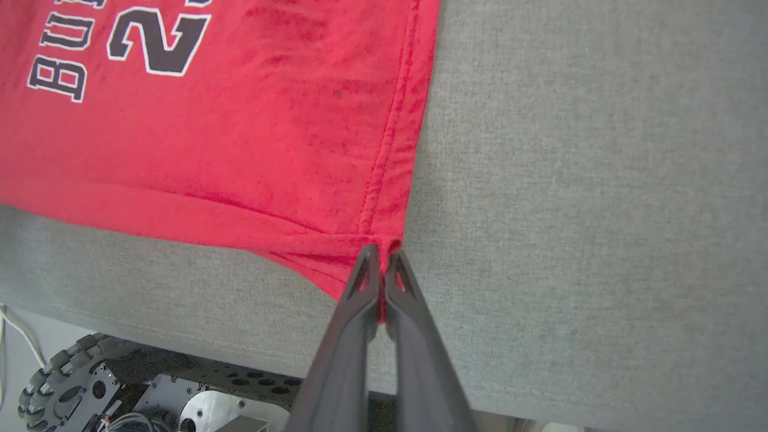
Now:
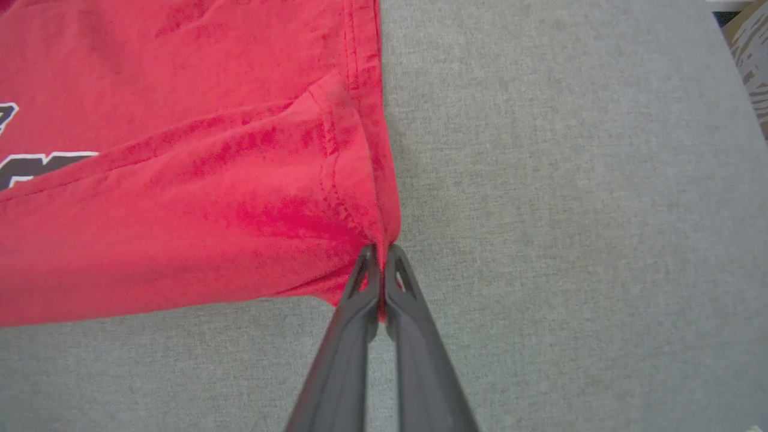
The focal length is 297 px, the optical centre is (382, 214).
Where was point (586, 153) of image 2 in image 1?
[692, 72]
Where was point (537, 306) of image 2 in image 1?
[615, 216]
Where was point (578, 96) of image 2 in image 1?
[690, 16]
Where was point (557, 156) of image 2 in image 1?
[660, 70]
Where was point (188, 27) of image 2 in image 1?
out of view
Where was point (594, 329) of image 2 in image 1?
[674, 250]
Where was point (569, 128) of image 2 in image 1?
[677, 45]
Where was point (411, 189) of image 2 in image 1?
[500, 84]
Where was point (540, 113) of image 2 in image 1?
[647, 26]
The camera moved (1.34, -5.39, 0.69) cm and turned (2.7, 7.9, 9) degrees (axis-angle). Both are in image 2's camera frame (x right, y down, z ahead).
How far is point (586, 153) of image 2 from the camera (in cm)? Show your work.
Match in image 1: (692, 72)
Lens distortion: too large to triangulate
Estimated depth ≈ 15.6 cm
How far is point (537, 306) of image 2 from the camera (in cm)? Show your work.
Match in image 1: (615, 216)
Lens distortion: small
Without the rotation = (615, 216) rotated by (-2.7, -7.9, -9) degrees = (554, 199)
Shift in y = 199 - 306 = -107 px
Pixels from centre = 199 - 214 = -15 px
Depth = (focal length × move down - pixels from centre × move ahead) / shift = (297 × (-5.39) - (-15) × 0.69) / (-107) = (-1600.83 - (-10.35)) / (-107) = -1590.48 / (-107) = 14.9 cm
